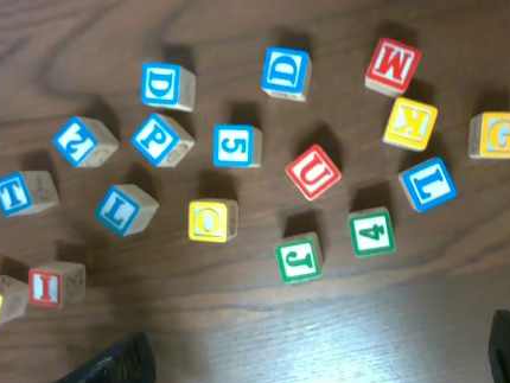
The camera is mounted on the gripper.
### Treating the picture as a map oriented with north at the top, which is further south: the red-lettered block at (314,173) or the blue-lettered cube at (285,83)?
the red-lettered block

### If a divider were set up midway between the green-marked cube at (373,235) and the blue-lettered cube at (285,83), which compartment would the blue-lettered cube at (285,83) end up in, from the camera's view: left or right?
left

### If the green-marked cube at (373,235) drifted to the right in the image and the blue-lettered cube at (285,83) didn't move, would the two get closer horizontally?
no

